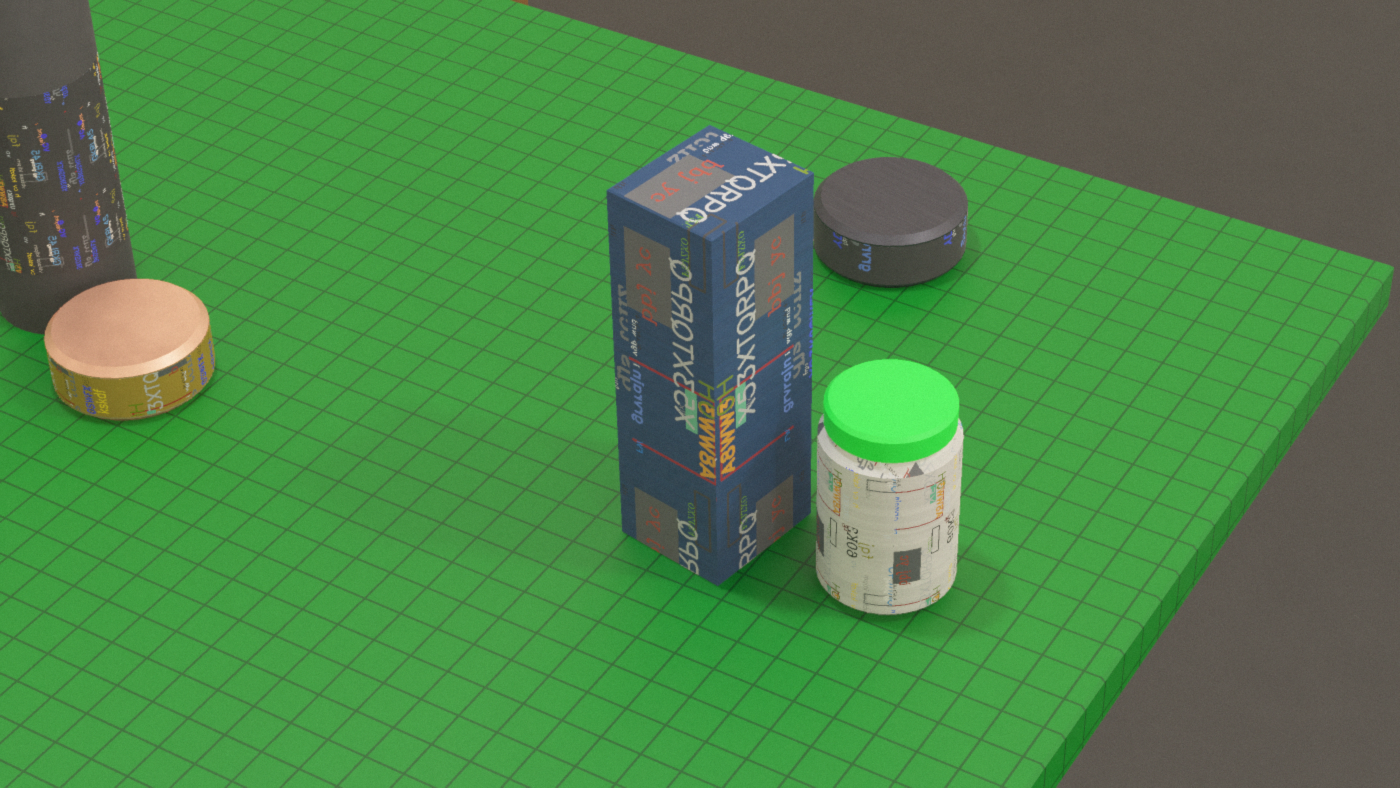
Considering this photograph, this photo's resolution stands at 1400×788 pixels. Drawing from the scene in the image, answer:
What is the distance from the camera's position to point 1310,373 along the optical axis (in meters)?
1.46

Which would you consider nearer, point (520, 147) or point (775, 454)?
point (775, 454)

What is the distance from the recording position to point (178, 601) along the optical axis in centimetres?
133.1

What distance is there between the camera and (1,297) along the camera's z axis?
1.50 meters

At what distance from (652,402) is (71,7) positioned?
37.1 cm

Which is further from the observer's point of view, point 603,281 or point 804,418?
point 603,281

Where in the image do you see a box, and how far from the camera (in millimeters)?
[713,350], 1244 millimeters

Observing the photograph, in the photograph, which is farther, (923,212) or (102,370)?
(923,212)

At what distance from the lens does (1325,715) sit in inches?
99.13

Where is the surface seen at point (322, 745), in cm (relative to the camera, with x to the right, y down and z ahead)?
(-17.0, 15.8, 125.3)

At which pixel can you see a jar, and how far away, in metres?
[888, 487], 1.258 metres

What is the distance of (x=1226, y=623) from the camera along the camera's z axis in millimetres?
2616

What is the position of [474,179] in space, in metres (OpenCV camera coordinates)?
(-0.131, -0.124, 1.612)

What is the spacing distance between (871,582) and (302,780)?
276mm

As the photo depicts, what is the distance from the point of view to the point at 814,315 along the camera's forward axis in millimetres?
1502

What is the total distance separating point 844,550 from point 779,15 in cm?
228.8

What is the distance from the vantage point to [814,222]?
1.53 m

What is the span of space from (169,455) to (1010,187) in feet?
1.66

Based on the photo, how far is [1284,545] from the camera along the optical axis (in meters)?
2.70
